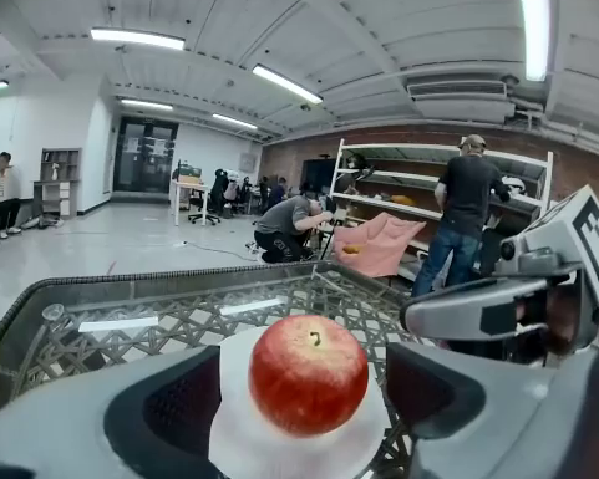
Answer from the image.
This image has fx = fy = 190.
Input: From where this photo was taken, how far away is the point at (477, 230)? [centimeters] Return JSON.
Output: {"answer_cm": 107.9}
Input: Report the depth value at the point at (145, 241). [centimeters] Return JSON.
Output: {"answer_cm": 209.8}
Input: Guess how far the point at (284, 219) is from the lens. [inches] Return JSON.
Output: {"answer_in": 68.4}
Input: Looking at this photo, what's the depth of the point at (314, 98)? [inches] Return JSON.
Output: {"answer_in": 111.2}
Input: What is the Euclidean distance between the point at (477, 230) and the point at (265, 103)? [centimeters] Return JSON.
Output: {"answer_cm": 486.8}
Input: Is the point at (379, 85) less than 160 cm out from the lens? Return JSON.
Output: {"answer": false}
